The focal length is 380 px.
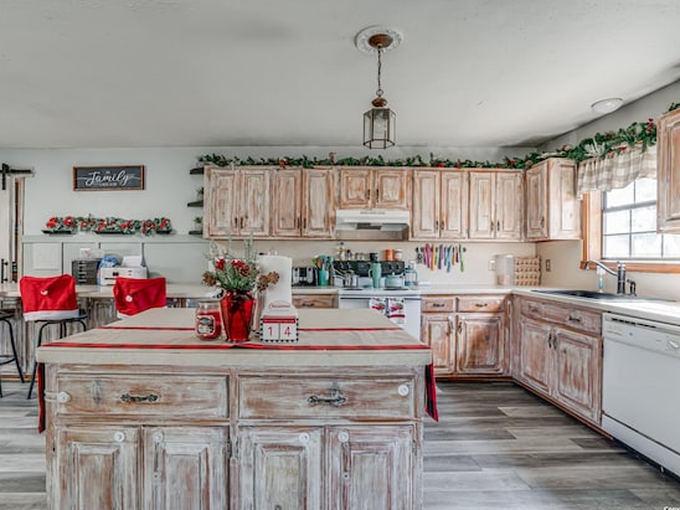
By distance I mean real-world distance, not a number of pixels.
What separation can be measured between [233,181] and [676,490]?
13.7ft

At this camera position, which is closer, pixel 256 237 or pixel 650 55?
pixel 650 55

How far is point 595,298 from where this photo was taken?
11.2ft

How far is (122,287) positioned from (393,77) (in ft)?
9.03

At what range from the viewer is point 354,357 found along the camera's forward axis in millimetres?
1393

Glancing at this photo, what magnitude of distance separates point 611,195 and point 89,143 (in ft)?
18.3

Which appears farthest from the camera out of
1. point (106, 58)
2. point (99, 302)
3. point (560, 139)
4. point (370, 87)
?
point (560, 139)

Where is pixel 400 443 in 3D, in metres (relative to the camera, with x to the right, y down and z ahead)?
(0.22, 0.69, 1.41)

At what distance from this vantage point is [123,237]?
457cm

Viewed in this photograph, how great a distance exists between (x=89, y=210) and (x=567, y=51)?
501 cm

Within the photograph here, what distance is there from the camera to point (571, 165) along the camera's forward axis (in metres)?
4.00

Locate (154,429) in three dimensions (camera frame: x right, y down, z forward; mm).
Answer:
(-687, 648, 1385)

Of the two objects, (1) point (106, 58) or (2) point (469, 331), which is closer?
(1) point (106, 58)

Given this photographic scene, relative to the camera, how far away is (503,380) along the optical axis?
4088mm

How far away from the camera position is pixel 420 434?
1422mm

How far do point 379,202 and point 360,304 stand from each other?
118 centimetres

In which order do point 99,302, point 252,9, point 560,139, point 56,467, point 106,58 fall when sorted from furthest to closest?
point 560,139 > point 99,302 > point 106,58 > point 252,9 > point 56,467

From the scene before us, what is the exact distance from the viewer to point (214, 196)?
4.20 metres

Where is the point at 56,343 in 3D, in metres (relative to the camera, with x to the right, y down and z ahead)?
(-1.09, 0.34, 1.41)

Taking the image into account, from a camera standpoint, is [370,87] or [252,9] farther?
[370,87]

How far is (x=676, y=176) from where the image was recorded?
8.47ft

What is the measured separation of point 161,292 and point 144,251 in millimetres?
1613

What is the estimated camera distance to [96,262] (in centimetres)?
435
